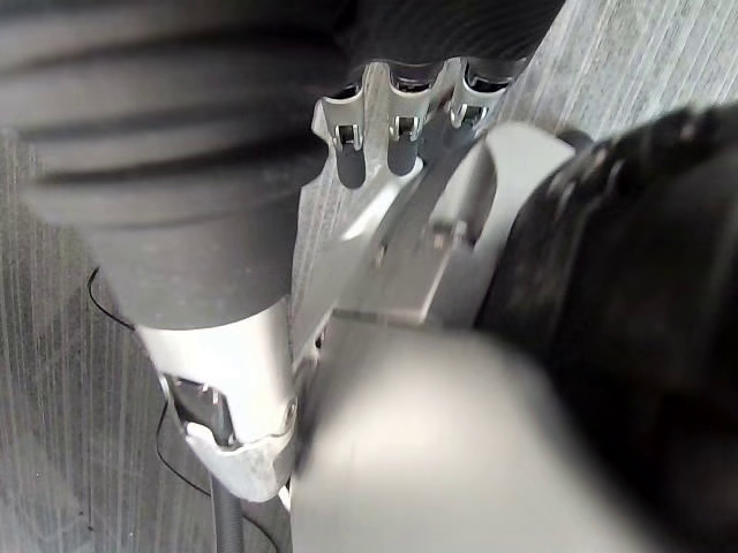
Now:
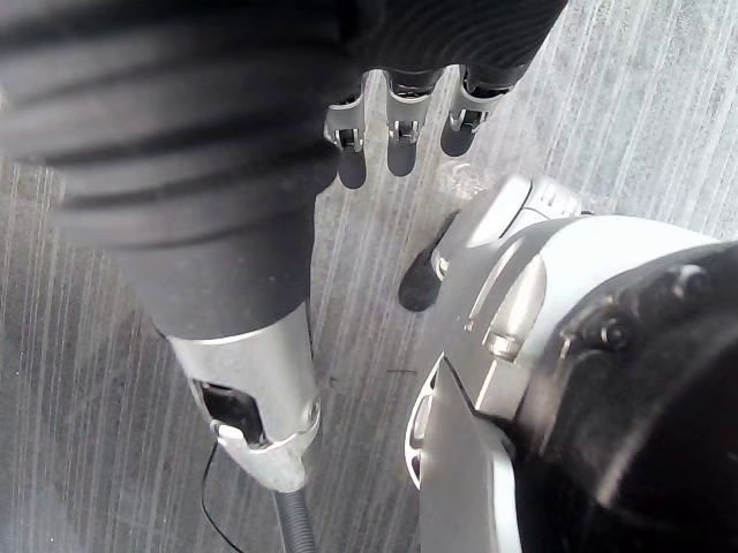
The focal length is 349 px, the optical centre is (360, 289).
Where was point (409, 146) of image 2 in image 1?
on the gripper
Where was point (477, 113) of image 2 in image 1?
on the gripper
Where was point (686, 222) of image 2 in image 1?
hidden
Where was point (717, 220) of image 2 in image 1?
hidden
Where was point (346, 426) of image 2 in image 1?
hidden
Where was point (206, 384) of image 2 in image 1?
on the gripper
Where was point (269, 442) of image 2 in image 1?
on the gripper
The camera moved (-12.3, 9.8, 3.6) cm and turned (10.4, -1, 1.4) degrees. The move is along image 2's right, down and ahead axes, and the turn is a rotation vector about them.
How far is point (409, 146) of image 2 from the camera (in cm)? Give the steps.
Same point in image 1: it moves with the camera, so can't triangulate
Estimated depth ≈ 21.2 cm
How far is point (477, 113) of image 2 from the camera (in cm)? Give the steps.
Same point in image 1: it moves with the camera, so can't triangulate
Estimated depth ≈ 17.6 cm
